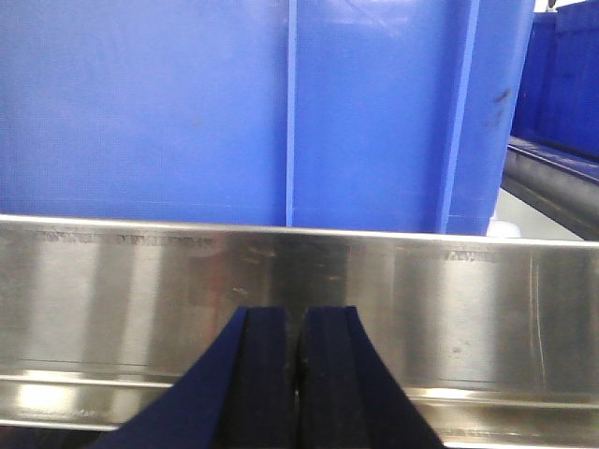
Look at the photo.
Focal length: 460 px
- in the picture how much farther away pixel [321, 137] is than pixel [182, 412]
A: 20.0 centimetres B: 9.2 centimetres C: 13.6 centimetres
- C
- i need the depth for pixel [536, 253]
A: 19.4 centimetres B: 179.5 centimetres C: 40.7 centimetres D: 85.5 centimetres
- A
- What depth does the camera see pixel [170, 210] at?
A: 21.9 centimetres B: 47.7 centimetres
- A
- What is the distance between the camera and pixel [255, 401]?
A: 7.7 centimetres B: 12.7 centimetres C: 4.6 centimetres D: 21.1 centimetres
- A
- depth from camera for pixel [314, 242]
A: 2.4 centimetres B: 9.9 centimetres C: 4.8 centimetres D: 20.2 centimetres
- D
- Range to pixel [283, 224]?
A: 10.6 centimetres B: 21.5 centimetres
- B
